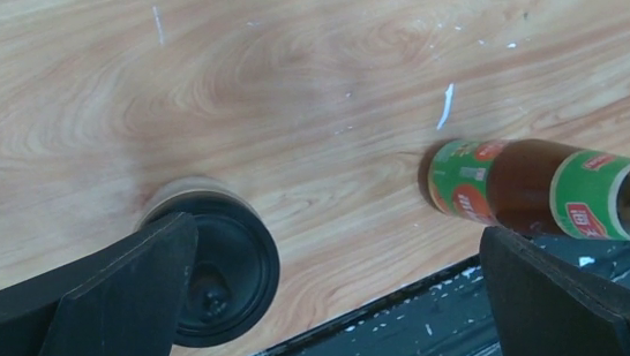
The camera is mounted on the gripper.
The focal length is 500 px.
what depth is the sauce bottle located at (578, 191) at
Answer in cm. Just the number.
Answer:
21.1
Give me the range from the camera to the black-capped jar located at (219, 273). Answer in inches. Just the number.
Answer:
7.9
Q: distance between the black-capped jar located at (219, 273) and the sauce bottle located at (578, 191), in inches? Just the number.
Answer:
6.2
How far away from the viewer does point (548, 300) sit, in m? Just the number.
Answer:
0.097
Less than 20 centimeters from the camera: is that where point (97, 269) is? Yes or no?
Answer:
yes
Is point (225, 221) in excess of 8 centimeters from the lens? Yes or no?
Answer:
yes
